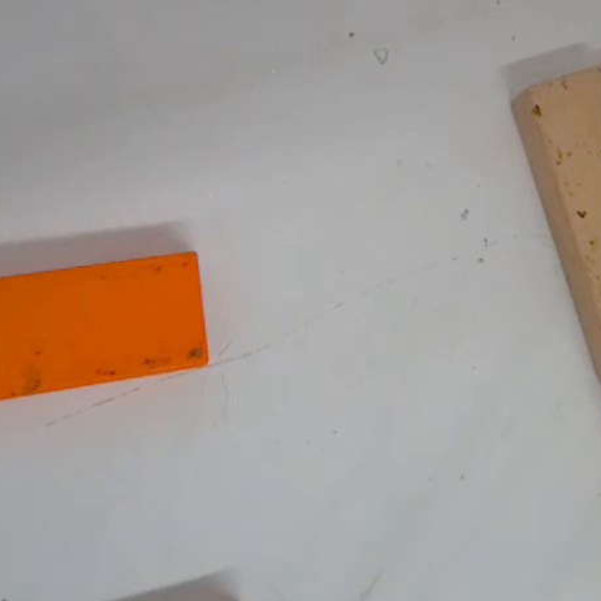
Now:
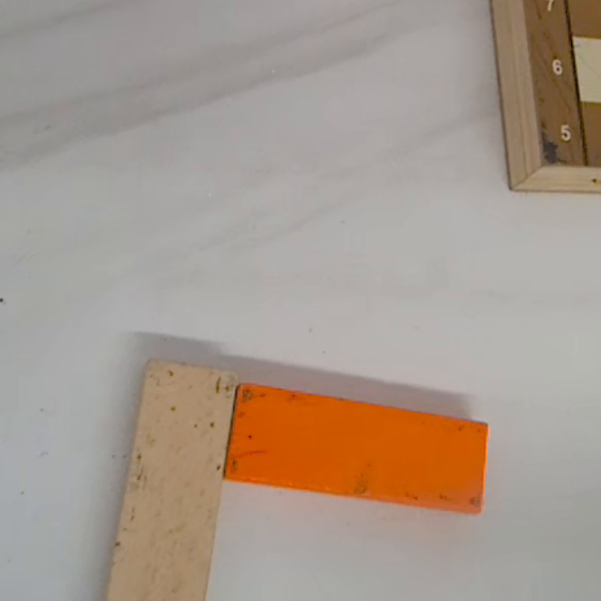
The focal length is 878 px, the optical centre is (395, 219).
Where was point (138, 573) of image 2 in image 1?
out of view
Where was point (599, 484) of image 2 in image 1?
[381, 277]
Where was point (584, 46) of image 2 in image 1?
out of view
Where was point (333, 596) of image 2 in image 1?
[49, 513]
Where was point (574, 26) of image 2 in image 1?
out of view
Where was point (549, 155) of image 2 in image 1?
out of view
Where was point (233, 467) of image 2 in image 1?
out of view
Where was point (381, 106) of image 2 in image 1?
out of view
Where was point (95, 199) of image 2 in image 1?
out of view
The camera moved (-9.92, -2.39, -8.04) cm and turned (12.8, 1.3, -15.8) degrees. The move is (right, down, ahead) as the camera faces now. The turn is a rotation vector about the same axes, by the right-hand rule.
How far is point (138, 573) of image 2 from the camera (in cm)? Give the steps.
Same point in image 1: out of view, so can't triangulate
Depth ≈ 26.2 cm
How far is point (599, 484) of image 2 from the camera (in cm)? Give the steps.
Same point in image 1: (381, 277)
Lens distortion: small, but non-square pixels can throw off triangulation
Depth ≈ 33.1 cm
